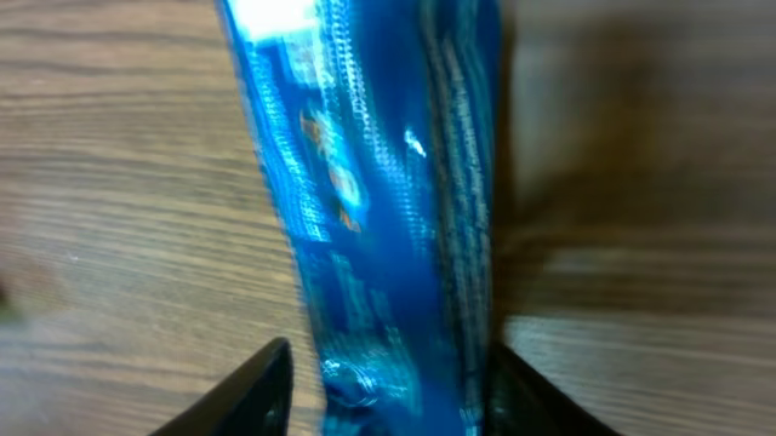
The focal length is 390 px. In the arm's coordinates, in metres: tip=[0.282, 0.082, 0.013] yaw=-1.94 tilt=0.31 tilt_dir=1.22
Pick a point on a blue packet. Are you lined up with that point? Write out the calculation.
Blue packet: at (367, 72)
Where the gripper would land: (383, 360)
Error right in the image ~ 0.001 m
Error up in the image ~ 0.066 m
Image right, in the arm's axes = (cos(yaw), sin(yaw)) = (cos(-1.94), sin(-1.94)) = (-0.361, -0.933)
Image up, in the arm's axes = (-sin(yaw), cos(yaw)) = (0.933, -0.361)
Move = error right * image right + error up * image up = 0.001 * (-0.361, -0.933) + 0.066 * (0.933, -0.361) = (0.061, -0.025) m
Goal = tip + move = (0.282, 0.082) + (0.061, -0.025) = (0.343, 0.057) m
Length of the move = sqrt(0.061**2 + (-0.025)**2) = 0.066 m
Lined up (within 0.02 m)? 0.066 >= 0.02, so no
